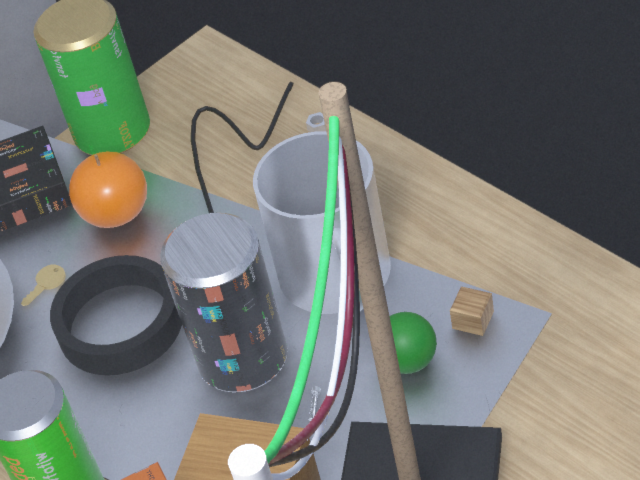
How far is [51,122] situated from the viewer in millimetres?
1693

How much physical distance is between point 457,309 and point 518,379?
64 mm

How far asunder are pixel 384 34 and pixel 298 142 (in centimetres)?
165.3

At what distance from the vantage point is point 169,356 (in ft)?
3.664

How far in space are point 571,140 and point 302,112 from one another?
4.190ft

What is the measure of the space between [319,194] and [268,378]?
0.150 m

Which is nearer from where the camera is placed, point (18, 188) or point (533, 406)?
point (533, 406)

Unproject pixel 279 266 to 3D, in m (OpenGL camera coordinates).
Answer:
(-0.029, -0.019, -1.109)

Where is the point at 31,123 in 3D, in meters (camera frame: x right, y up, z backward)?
(-0.313, 0.126, -1.672)

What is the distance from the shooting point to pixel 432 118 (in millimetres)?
2562

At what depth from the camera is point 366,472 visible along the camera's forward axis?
100.5cm

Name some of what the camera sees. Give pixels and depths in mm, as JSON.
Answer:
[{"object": "ball", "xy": [413, 341], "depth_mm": 1043}]

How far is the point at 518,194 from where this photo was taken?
241.6 centimetres

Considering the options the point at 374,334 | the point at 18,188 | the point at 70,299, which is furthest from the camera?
the point at 18,188

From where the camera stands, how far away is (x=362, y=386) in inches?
42.19

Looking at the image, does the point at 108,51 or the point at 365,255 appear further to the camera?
the point at 108,51

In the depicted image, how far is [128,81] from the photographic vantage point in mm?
1232

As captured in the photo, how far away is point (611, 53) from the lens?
260.1cm
